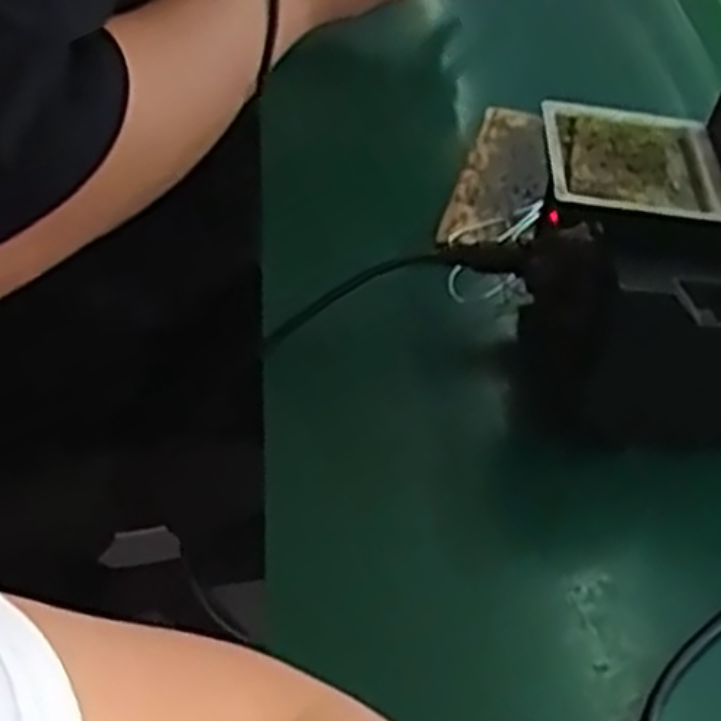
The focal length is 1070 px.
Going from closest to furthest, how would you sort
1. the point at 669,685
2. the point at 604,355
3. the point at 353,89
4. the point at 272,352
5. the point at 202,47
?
the point at 669,685
the point at 604,355
the point at 272,352
the point at 202,47
the point at 353,89

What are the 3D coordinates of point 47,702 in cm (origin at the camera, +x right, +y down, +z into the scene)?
(-6.3, 6.9, 21.9)

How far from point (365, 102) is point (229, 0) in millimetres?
130

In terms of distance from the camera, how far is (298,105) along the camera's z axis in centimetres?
69.7

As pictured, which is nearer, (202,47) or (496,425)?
(496,425)

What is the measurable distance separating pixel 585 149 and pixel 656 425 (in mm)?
120

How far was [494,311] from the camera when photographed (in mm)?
519

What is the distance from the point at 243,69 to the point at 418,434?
0.24 m

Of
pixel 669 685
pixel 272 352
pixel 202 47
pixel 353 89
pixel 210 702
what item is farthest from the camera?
pixel 353 89

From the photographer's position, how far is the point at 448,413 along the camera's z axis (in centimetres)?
49.4

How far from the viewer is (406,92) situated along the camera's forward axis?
70.2 cm

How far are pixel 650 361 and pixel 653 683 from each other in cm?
13.1

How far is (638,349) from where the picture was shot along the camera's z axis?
16.84 inches

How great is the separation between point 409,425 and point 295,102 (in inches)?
11.34

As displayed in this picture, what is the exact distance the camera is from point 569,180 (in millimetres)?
402

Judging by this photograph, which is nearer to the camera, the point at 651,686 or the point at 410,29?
the point at 651,686

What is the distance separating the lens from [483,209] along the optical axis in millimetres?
568

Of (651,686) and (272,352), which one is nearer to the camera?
(651,686)

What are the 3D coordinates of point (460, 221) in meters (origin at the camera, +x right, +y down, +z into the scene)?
(0.053, -0.073, 0.559)

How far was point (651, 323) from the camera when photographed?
1.381ft

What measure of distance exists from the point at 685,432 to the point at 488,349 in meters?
0.11

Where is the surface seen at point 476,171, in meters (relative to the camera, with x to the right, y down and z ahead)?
(0.065, -0.105, 0.592)

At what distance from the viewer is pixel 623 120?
43.4 cm
